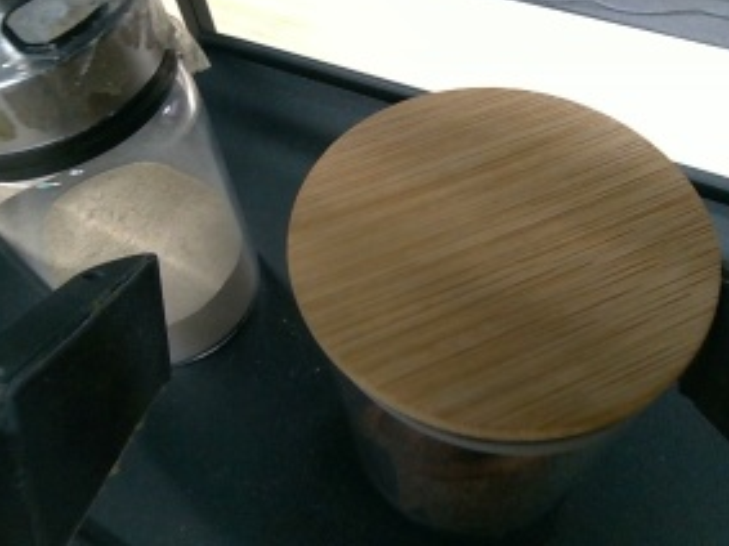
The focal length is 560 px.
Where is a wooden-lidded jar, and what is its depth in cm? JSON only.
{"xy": [506, 253], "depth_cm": 8.7}
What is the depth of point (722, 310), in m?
0.080
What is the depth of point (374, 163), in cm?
10.0
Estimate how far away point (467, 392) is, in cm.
7.5
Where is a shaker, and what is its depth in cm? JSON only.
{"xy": [14, 47], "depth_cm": 9.4}
